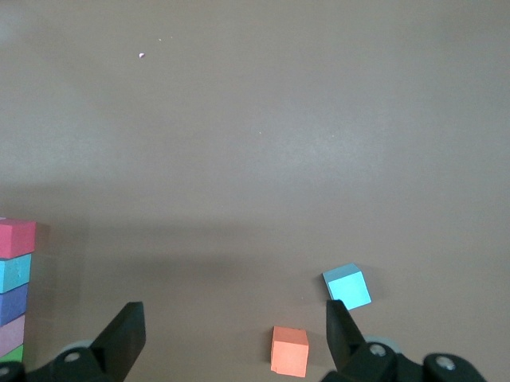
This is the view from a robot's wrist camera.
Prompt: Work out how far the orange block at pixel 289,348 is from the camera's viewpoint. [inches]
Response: Roughly 21.6 inches.

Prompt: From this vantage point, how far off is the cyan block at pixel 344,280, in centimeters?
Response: Roughly 53.6 centimeters.

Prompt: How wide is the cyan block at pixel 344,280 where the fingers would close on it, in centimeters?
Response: Roughly 6.3 centimeters.

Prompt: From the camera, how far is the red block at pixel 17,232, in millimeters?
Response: Roughly 564 millimeters.

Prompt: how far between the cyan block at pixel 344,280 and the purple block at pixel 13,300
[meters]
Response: Roughly 0.619 meters.

